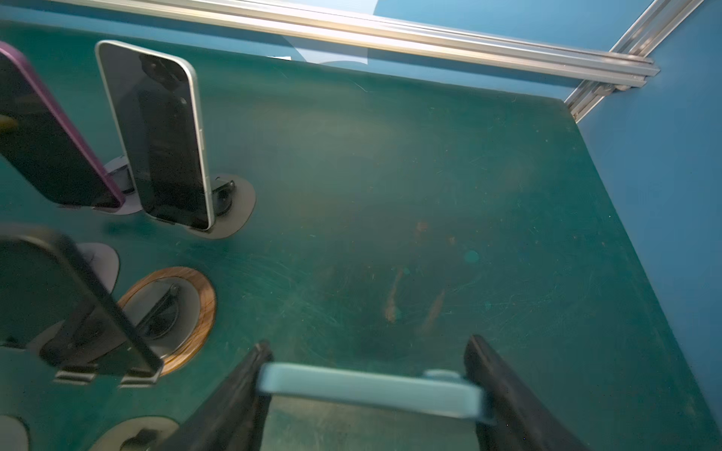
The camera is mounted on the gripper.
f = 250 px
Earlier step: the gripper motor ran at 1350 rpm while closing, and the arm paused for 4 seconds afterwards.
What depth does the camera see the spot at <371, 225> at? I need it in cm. 31.7 cm
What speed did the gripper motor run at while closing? 1350 rpm
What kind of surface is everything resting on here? Everything is on a flat green surface with scratches and a few worn, reddish marks.
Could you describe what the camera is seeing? The camera looks down at a scuffed work surface with several phone-like devices propped on small stands at the left. Dark gripper fingers at the bottom are around a pale, blurry object. Behind the surface are a metal rail and wall panels, and much of the middle and right is empty.
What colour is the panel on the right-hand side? Blue
